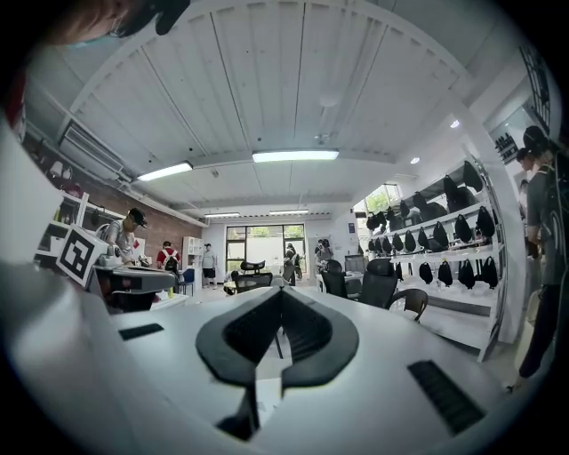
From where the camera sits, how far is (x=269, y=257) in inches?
187.28

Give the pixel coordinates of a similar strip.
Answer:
(265, 391)

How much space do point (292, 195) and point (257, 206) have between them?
109.1cm

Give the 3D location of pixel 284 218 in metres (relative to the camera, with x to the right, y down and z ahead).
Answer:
(0.047, -0.159, 4.978)

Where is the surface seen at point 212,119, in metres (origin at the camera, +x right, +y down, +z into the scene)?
(-0.922, -1.327, 1.353)

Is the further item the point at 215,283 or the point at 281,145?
the point at 215,283

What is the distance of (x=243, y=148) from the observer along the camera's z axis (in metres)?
1.949

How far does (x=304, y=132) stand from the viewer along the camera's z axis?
1.697 metres

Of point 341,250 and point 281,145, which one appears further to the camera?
point 341,250

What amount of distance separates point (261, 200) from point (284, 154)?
2264 millimetres

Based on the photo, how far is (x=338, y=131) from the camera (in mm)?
1633

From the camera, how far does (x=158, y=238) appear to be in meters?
3.138

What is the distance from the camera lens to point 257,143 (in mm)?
1868

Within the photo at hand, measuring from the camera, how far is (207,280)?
461.9 cm

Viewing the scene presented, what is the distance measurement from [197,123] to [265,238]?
4021mm

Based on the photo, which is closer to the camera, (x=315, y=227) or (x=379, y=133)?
(x=379, y=133)

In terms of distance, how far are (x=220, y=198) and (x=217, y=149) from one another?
199.6 cm

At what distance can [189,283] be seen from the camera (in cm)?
320.1
